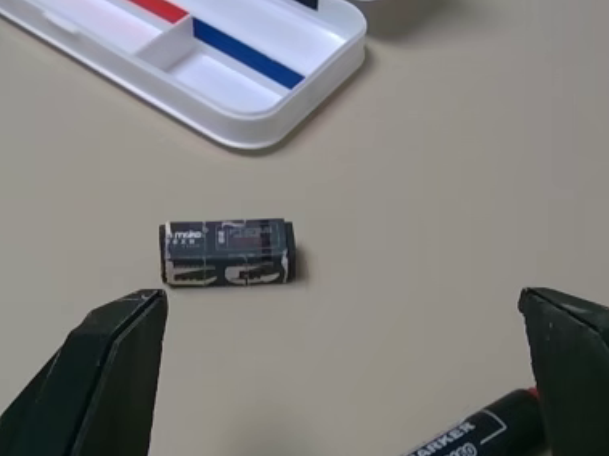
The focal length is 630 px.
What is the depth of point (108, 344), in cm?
9.6
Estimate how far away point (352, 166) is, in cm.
23.7
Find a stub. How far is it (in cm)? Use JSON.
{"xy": [211, 252], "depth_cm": 19.5}
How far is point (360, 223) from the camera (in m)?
0.22
